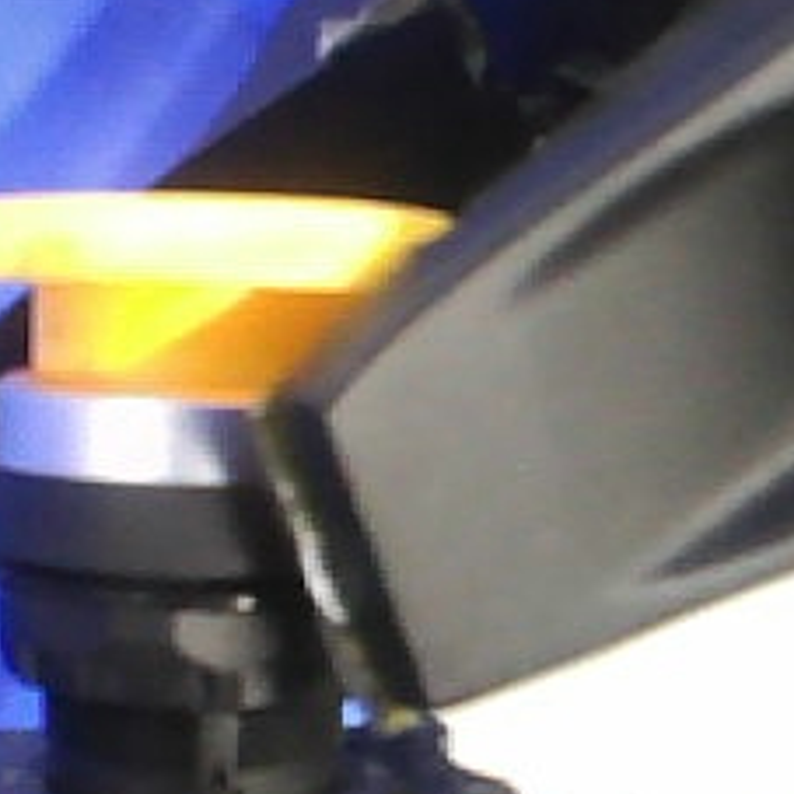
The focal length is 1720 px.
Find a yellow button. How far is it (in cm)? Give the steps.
Location: (169, 292)
Opposite edges: (176, 393), (187, 194)
Span in the image = sqrt((187 - 176)**2 + (393 - 194)**2) = 199 px
Real span ~ 1.2 cm
Depth = focal length * real span / span in the image = 1720 * 1.2 / 199 = 10.4 cm
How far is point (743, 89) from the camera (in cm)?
10.0
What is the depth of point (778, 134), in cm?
10.3
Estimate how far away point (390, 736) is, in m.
0.124
